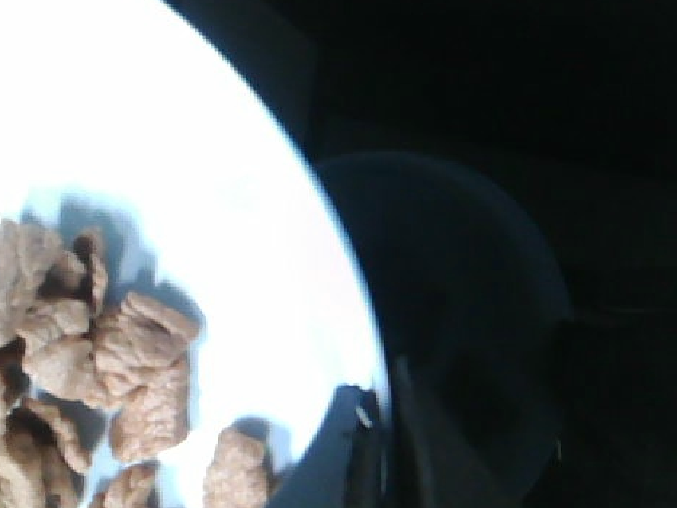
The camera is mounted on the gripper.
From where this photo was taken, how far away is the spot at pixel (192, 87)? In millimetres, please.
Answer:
roughly 123 mm
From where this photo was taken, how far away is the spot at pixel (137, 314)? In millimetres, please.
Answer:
roughly 140 mm
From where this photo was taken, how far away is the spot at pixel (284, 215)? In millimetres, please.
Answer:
roughly 122 mm
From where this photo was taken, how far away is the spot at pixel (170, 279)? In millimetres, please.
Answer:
roughly 138 mm
